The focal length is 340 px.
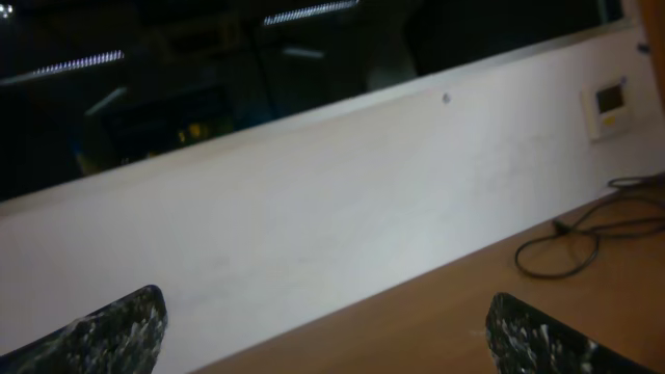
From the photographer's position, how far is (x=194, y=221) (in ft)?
1.943

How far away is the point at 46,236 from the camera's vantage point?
0.540 m

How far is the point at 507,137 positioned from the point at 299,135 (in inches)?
17.87

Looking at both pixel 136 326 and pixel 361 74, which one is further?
pixel 361 74

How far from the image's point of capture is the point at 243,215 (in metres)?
0.611

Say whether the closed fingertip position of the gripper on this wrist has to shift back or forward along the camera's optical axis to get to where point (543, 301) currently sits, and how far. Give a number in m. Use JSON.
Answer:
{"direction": "forward", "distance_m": 0.398}

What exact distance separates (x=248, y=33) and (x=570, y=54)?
714mm

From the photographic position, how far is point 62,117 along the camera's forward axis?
0.621 meters

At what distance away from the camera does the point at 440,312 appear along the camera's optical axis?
55.1cm

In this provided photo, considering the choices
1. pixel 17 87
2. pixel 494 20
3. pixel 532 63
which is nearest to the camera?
pixel 17 87

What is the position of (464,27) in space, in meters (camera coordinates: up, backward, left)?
(0.370, -0.774, -0.305)

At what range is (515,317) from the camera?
0.274ft

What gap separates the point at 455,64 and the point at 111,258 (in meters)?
0.798

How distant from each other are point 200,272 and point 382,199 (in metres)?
0.367

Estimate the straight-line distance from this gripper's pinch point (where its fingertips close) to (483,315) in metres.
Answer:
0.498

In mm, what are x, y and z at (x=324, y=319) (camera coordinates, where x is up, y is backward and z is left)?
(-253, -646, 16)

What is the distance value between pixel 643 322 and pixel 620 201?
0.463 meters

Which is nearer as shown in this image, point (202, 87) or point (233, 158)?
point (233, 158)

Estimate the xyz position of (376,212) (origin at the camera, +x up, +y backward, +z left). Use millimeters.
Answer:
(-49, -671, -86)

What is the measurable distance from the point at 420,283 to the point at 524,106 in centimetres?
44.8

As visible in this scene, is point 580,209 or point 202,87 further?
point 580,209

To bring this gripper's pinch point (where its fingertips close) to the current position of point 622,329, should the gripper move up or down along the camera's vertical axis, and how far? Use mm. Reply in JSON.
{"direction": "down", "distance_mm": 135}

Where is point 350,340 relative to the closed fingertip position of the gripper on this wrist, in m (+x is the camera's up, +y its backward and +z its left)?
(-0.216, -0.455, -0.030)

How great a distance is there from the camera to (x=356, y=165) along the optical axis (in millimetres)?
654

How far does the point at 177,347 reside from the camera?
23.56 inches

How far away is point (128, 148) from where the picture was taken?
646 millimetres

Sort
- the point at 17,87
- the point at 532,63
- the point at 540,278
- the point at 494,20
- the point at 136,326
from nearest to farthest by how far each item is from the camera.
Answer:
the point at 136,326 < the point at 540,278 < the point at 17,87 < the point at 532,63 < the point at 494,20
